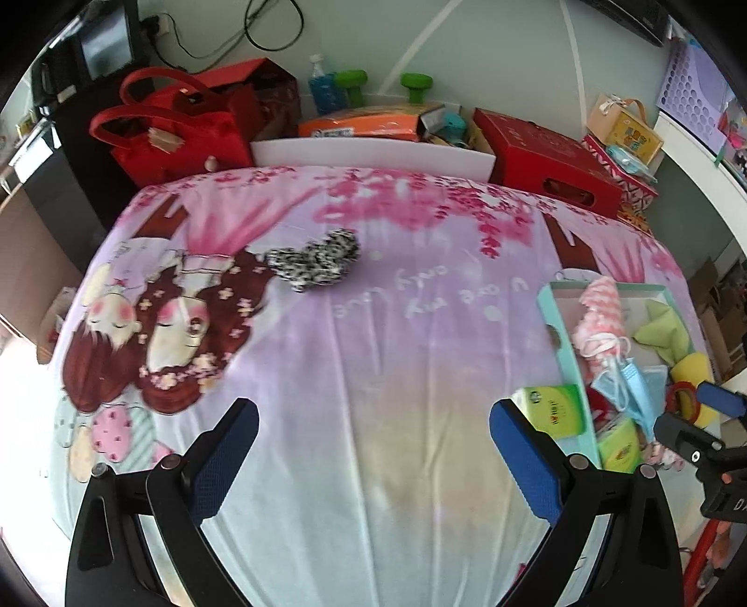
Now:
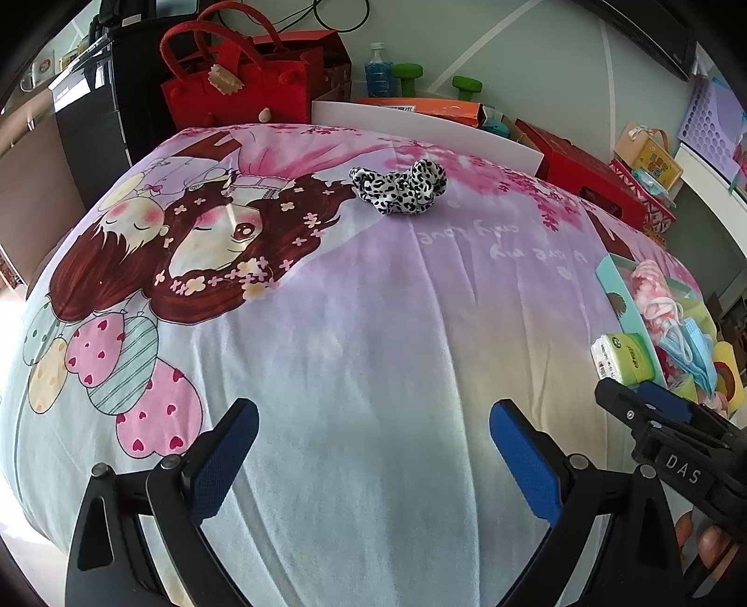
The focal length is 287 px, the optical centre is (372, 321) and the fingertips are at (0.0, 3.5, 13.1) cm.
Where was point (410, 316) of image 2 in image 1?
[318, 398]
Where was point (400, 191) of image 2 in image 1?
[311, 272]
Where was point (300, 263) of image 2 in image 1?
[237, 354]
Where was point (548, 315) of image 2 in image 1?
[458, 374]
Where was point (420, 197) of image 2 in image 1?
[330, 274]
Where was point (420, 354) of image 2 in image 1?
[326, 430]
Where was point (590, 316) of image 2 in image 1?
[513, 361]
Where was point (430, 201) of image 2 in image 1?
[340, 274]
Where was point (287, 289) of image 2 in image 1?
[230, 379]
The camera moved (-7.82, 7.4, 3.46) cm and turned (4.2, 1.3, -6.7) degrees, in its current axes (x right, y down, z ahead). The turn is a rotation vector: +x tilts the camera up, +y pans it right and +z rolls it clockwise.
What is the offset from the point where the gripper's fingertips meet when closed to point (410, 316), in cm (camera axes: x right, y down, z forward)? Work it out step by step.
In image 1: (318, 398)
Lens distortion: small
With the camera's turn undone = (318, 398) rotated by (-4.2, -1.3, 6.7) degrees = (300, 414)
Shift in x = 300 - 410 = -110 px
Pixels from centre = 300 - 372 = -72 px
Depth = (focal length · move right - pixels from centre · move ahead) / shift = (287 · (-7.82) - (-72) · 3.46) / (-110) = (-2244.34 - (-249.12)) / (-110) = -1995.22 / (-110) = 18.1 cm
Right of the camera = (x - centre x) · depth / focal length = (410 - 372) · 18.1 / 287 = 2.4 cm
Down from the camera = (y - centre y) · depth / focal length = (316 - 321) · 18.1 / 287 = -0.3 cm
Offset = (right, down, depth) - fingertips = (2.4, -0.3, 18.1) - (0.0, 3.5, 13.1) = (2.4, -3.8, 5.0) cm
Would the fingertips close on that exact spot? no
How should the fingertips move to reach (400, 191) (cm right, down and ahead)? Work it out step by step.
In image 1: (311, 272)
Lens distortion: too large to triangulate
Depth ≈ 22.0 cm
Right of the camera ≈ 2.3 cm
Down from the camera ≈ -10.7 cm
Offset = (right, down, depth) - fingertips = (2.3, -10.7, 22.0) - (0.0, 3.5, 13.1) = (2.3, -14.2, 8.9) cm
Would the fingertips close on that exact spot? no
